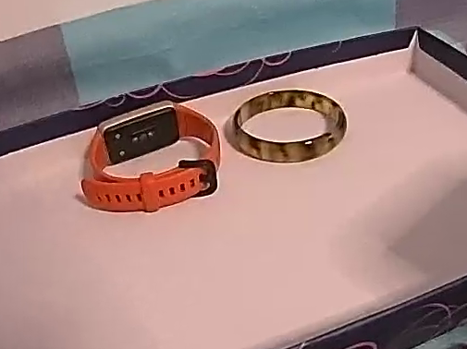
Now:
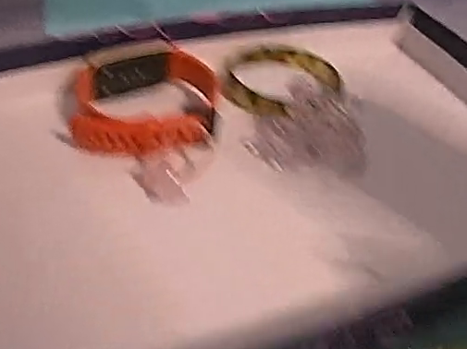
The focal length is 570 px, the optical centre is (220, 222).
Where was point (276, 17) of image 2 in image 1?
[279, 62]
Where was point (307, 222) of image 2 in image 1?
[299, 257]
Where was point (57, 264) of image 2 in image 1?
[68, 312]
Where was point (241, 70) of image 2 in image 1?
[248, 118]
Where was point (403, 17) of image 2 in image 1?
[414, 43]
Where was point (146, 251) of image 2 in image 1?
[146, 296]
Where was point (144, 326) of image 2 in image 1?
out of view
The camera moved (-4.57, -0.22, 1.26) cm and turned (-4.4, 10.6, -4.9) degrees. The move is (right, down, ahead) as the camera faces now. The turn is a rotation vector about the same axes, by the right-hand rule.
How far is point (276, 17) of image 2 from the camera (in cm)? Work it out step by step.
Same point in image 1: (279, 62)
Lens distortion: too large to triangulate
Depth by eye ≈ 29.5 cm
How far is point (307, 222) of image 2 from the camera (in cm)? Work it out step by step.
Same point in image 1: (299, 257)
Lens distortion: small
Without the rotation = (299, 257) rotated by (4.4, -10.6, 4.9) degrees = (192, 215)
Shift in x = 192 - 307 = -115 px
Pixels from centre = 192 - 220 = -28 px
Depth = (focal length · move right - pixels from centre · move ahead) / shift = (570 · (-4.57) - (-28) · 1.26) / (-115) = (-2604.9 - (-35.28)) / (-115) = -2569.62 / (-115) = 22.3 cm
